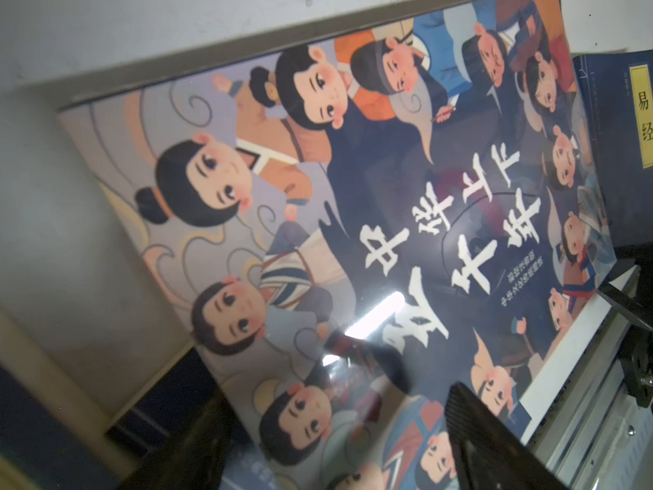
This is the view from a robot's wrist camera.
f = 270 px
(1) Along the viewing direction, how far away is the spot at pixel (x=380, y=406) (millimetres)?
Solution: approx. 101mm
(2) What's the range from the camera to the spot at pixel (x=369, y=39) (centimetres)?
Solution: approx. 9.8cm
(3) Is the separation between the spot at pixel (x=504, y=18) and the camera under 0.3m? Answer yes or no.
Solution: yes
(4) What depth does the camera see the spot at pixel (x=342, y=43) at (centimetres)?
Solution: approx. 9.3cm
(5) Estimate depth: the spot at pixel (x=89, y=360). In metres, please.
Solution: approx. 0.096m
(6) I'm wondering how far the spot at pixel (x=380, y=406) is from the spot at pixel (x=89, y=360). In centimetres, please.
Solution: approx. 10.0cm
